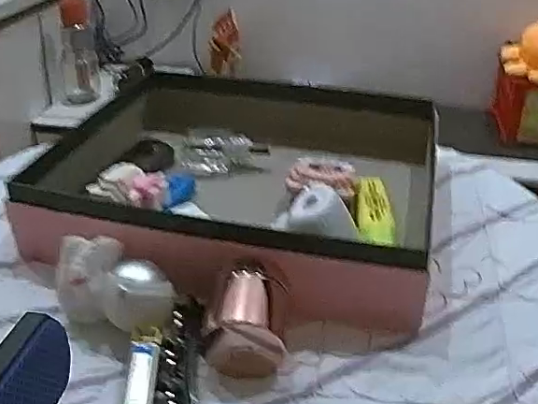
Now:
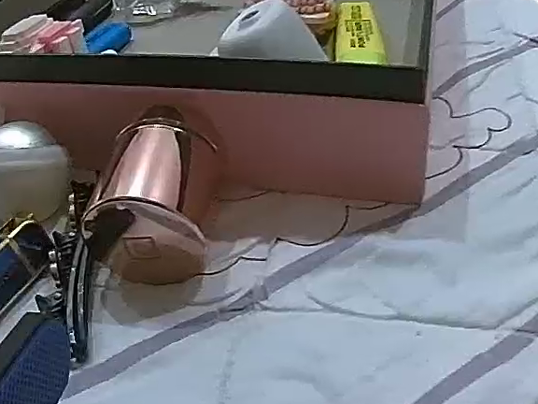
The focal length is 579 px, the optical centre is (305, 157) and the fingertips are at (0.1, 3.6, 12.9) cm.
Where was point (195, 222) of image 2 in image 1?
[280, 340]
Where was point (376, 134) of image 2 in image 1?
[393, 288]
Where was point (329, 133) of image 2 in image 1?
[363, 286]
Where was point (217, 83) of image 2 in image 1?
[286, 247]
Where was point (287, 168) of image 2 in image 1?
[330, 305]
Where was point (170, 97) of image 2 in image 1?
[252, 253]
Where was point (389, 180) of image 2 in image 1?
[399, 317]
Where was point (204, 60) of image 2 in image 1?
[280, 233]
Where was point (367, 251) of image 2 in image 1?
[384, 362]
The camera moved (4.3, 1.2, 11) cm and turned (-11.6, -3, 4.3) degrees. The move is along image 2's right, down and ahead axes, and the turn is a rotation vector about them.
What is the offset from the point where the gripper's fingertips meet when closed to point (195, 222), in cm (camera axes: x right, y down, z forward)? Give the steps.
Match in image 1: (280, 340)
Lens distortion: small
Corrected for the turn = (280, 340) rotated by (11.6, 3, -4.3) degrees = (320, 217)
Parallax in x = 320 - 195 = 125 px
Pixels from centre = 320 - 305 = 15 px
Depth = (focal length * move right - pixels from centre * move ahead) / parallax = (579 * 4.3 - 15 * 11) / 125 = (2489.7 - 165) / 125 = 2324.7 / 125 = 18.6 cm
Right of the camera = (x - centre x) * depth / focal length = (195 - 305) * 18.6 / 579 = -3.5 cm
Down from the camera = (y - centre y) * depth / focal length = (222 - 157) * 18.6 / 579 = 2.1 cm
From the fingertips = (right, down, depth) - fingertips = (-3.5, 2.1, 18.6) - (0.1, 3.6, 12.9) = (-3.6, -1.5, 5.7) cm
Between the fingers? no
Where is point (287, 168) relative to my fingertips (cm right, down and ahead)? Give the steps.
Match in image 1: (330, 305)
Lens distortion: small
Corrected for the turn = (330, 305) rotated by (11.6, 3, -4.3) degrees = (366, 182)
Parallax in x = 366 - 287 = 79 px
Pixels from centre = 366 - 305 = 61 px
Depth = (focal length * move right - pixels from centre * move ahead) / parallax = (579 * 4.3 - 61 * 11) / 79 = (2489.7 - 671) / 79 = 1818.7 / 79 = 23.0 cm
Right of the camera = (x - centre x) * depth / focal length = (287 - 305) * 23.0 / 579 = -0.7 cm
Down from the camera = (y - centre y) * depth / focal length = (168 - 157) * 23.0 / 579 = 0.4 cm
From the fingertips = (right, down, depth) - fingertips = (-0.7, 0.4, 23.0) - (0.1, 3.6, 12.9) = (-0.8, -3.2, 10.1) cm
Between the fingers? no
